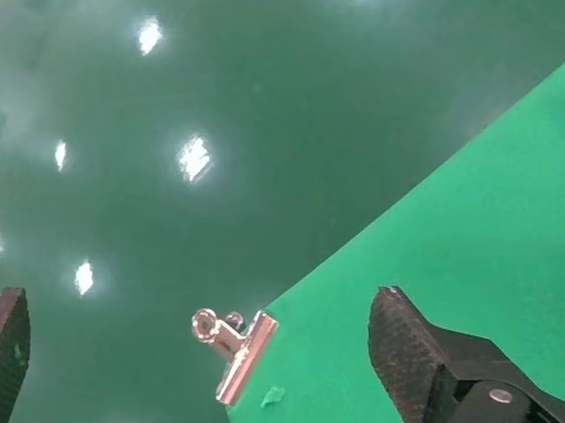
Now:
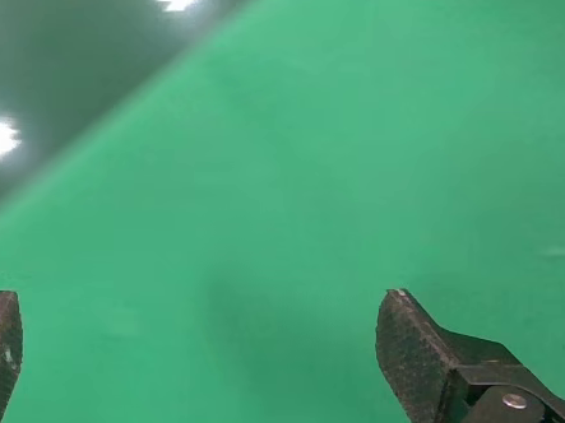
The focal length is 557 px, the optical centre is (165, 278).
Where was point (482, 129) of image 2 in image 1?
out of view
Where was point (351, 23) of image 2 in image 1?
out of view
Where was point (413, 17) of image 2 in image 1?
out of view
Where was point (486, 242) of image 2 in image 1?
out of view
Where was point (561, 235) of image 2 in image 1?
out of view
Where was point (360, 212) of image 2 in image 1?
out of view
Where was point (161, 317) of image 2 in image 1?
hidden
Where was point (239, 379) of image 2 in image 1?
out of view
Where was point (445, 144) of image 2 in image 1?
out of view
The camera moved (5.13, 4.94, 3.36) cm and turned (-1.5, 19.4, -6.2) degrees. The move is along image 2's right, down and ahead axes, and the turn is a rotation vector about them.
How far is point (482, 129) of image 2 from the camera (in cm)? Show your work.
Same point in image 1: out of view, so can't triangulate
Estimated depth ~ 23.1 cm
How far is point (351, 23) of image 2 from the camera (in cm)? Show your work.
Same point in image 1: out of view, so can't triangulate
Estimated depth ~ 26.7 cm
